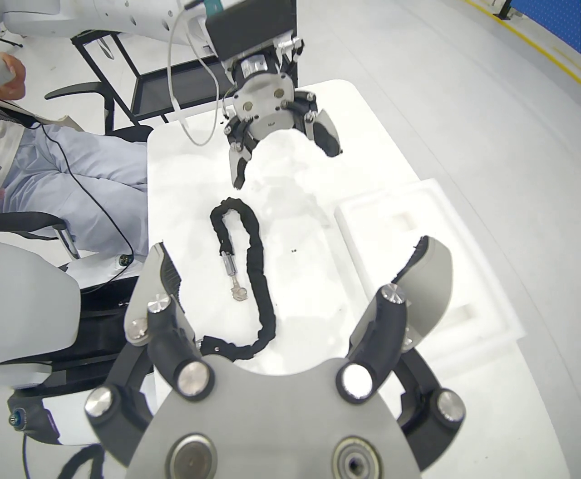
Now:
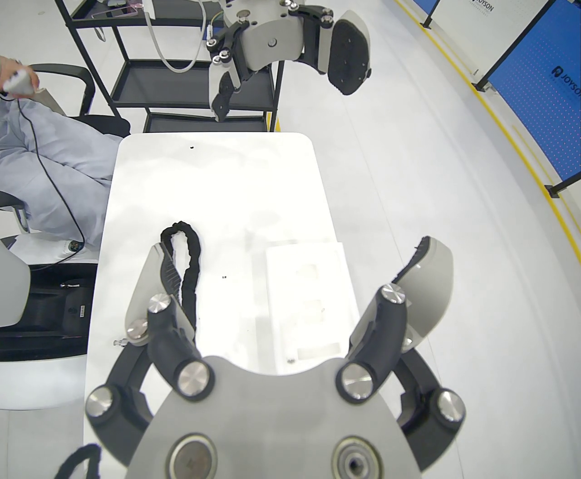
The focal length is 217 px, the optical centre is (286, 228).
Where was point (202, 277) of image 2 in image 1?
[268, 254]
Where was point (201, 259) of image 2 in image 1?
[262, 234]
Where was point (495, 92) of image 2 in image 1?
[522, 16]
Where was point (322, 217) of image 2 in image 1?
[394, 159]
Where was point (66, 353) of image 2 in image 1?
hidden
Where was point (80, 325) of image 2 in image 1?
hidden
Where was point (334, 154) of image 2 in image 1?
hidden
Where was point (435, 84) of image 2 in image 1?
[455, 23]
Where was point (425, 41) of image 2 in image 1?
out of view
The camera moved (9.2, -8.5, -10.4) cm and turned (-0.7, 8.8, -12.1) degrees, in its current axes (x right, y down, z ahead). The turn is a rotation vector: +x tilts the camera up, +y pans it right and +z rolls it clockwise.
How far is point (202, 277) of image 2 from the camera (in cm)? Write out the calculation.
In image 1: (268, 254)
Lens distortion: small
Without the rotation = (268, 254) rotated by (0.7, -8.8, 12.1) degrees = (229, 244)
Parallax in y = 244 - 277 = -33 px
Pixels from centre = 244 - 228 = 16 px
Depth = (focal length · move down - pixels from centre · move ahead) / parallax = (217 · (-8.5) - 16 · (-10.4)) / (-33) = (-1844.5 - (-166.4)) / (-33) = -1678.1 / (-33) = 50.9 cm
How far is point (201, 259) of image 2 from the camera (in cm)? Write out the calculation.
In image 1: (262, 234)
Lens distortion: small
Without the rotation = (262, 234) rotated by (0.7, -8.8, 12.1) degrees = (227, 223)
Parallax in y = 223 - 259 = -36 px
Pixels from centre = 223 - 228 = -5 px
Depth = (focal length · move down - pixels from centre · move ahead) / parallax = (217 · (-8.5) - (-5) · (-10.4)) / (-36) = (-1844.5 - 52) / (-36) = -1896.5 / (-36) = 52.7 cm
